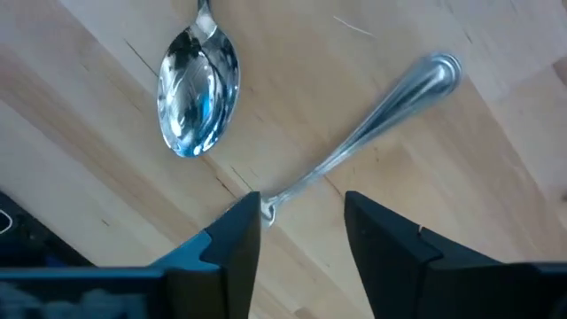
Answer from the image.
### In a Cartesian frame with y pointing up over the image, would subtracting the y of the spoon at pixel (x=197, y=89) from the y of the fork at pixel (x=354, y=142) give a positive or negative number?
negative

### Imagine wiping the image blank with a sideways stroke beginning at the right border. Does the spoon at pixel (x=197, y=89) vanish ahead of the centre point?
no

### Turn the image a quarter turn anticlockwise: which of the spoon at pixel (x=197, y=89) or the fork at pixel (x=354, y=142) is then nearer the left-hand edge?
the spoon

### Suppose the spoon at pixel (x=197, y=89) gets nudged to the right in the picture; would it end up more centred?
yes

